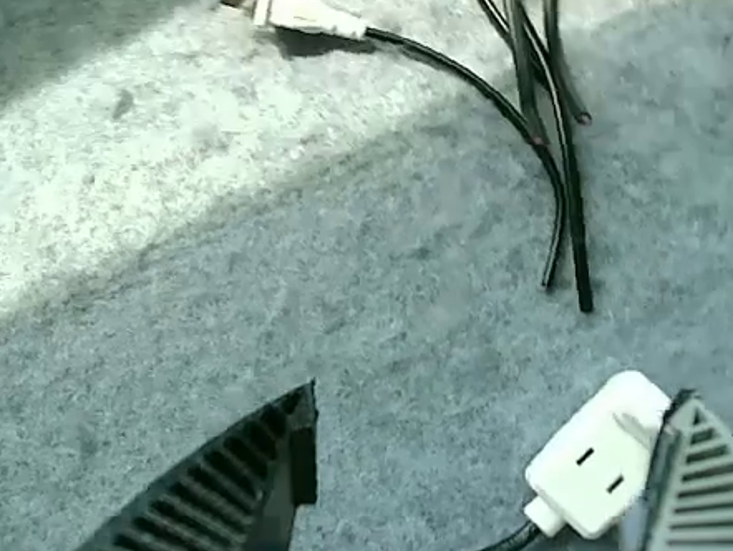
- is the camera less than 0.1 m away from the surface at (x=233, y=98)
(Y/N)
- N
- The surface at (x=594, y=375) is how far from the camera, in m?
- Roughly 0.246 m from the viewpoint.
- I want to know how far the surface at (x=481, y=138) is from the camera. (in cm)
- 26.5 cm from the camera.
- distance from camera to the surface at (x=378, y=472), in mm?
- The surface at (x=378, y=472) sits about 252 mm away.
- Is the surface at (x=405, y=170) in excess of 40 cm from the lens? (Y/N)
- N
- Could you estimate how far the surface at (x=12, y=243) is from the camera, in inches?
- Maybe 11.3 in.
